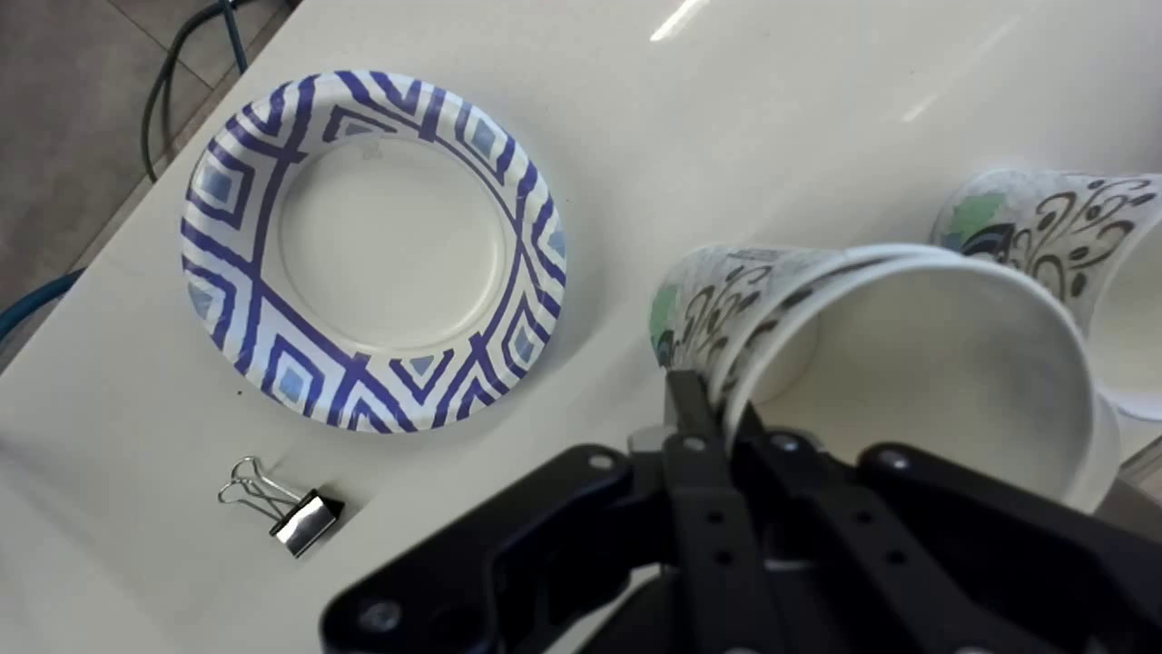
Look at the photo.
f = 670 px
Question: In a left-to-right mirrored copy of this picture, which half holds the patterned dish seen at (x=373, y=239): left or right?
Answer: right

Question: Is the patterned dish seen at (x=373, y=239)'s pixel x-coordinate greater than half the image width?
Answer: no

